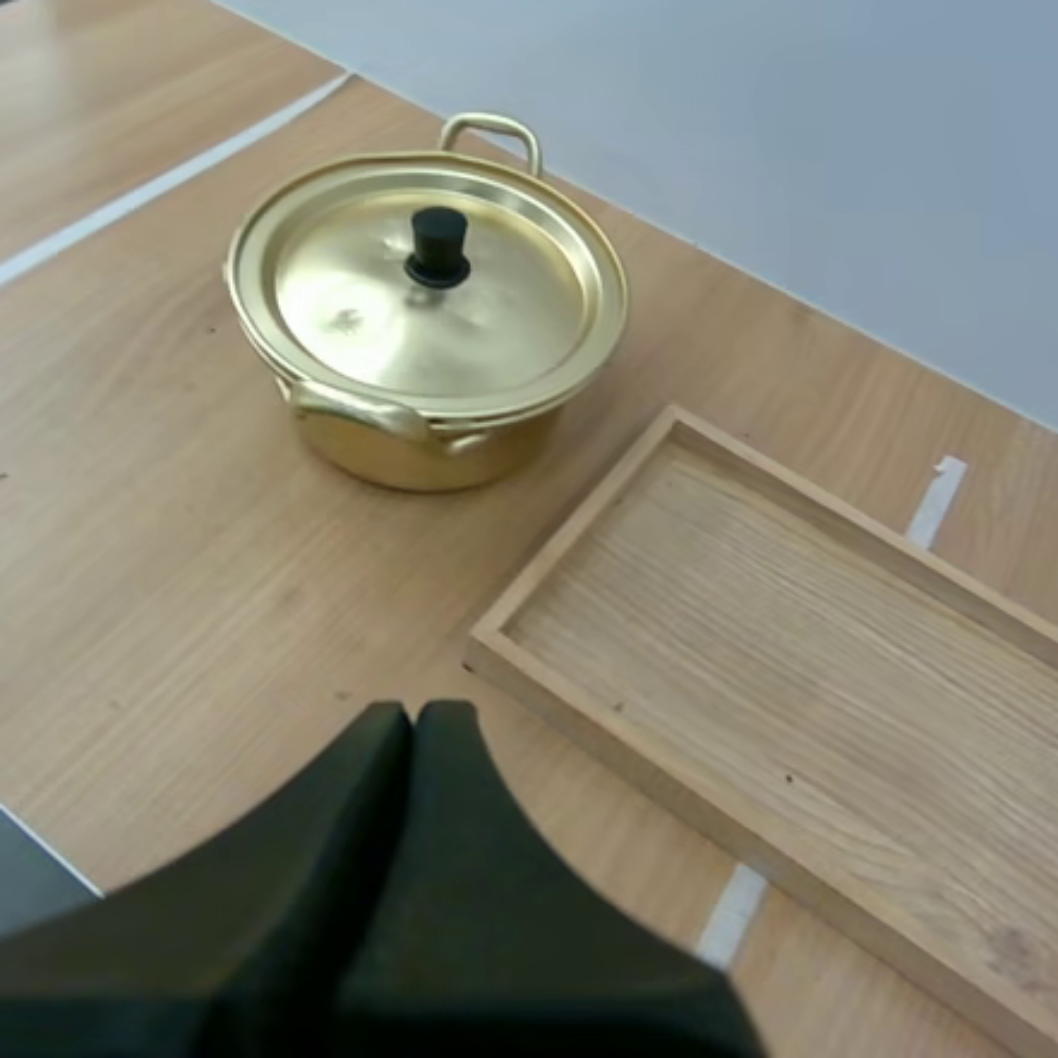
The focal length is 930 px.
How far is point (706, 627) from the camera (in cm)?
38.5
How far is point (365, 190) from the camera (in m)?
0.436
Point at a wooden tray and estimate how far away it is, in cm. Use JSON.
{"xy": [968, 788], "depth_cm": 35.6}
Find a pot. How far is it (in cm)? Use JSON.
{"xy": [430, 296], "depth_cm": 38.5}
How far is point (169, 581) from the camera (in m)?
0.374
